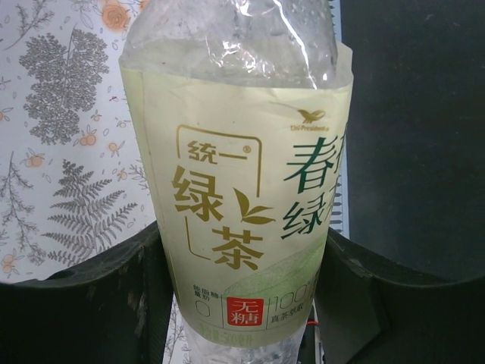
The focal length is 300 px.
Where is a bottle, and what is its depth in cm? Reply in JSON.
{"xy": [238, 85], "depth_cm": 5.7}
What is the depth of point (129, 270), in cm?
8.5
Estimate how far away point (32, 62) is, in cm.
31.7
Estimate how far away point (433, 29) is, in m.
0.385
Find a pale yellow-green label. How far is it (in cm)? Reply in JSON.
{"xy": [241, 161], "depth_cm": 6.5}
